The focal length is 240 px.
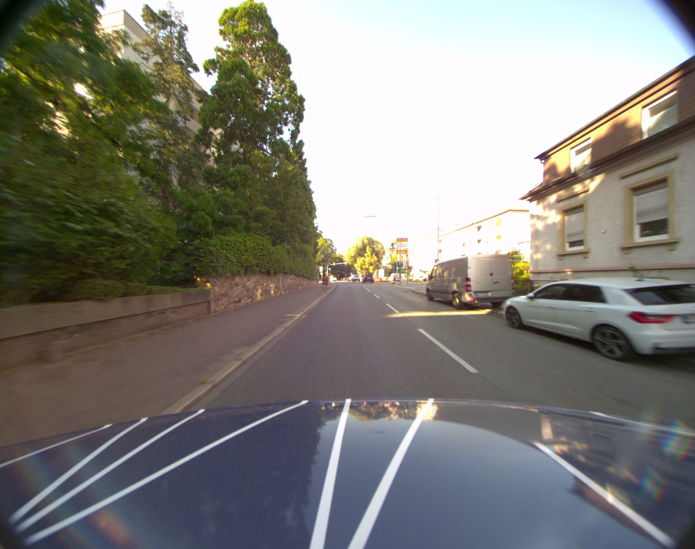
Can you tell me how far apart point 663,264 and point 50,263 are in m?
15.6

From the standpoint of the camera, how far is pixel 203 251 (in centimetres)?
842

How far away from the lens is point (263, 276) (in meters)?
13.8

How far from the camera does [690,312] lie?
152 inches

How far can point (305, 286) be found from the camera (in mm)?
25775

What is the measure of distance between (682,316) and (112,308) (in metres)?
10.2

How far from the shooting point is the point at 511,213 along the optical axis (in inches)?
1628

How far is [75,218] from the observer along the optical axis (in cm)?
401

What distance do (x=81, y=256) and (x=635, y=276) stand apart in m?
14.3

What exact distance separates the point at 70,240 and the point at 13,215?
2.15 feet

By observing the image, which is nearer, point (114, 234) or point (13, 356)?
point (13, 356)

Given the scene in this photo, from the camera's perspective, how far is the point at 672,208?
7641 millimetres

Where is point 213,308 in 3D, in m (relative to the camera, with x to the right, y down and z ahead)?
(-4.89, 1.12, 8.81)

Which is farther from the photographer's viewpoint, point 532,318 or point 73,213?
point 532,318

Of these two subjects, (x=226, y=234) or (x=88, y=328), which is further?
(x=226, y=234)

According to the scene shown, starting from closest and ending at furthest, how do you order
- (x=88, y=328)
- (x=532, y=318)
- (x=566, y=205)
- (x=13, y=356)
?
(x=13, y=356), (x=88, y=328), (x=532, y=318), (x=566, y=205)

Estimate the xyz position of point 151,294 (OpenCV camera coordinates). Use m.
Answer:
(-4.93, 0.43, 6.09)

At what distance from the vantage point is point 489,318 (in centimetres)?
930

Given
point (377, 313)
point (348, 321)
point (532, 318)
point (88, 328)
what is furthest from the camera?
point (377, 313)

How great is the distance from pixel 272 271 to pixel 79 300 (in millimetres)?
9892

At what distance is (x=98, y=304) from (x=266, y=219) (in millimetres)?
12220

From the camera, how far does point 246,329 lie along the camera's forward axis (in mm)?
7221

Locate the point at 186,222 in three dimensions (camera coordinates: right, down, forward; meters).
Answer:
(-8.26, -2.78, 12.41)
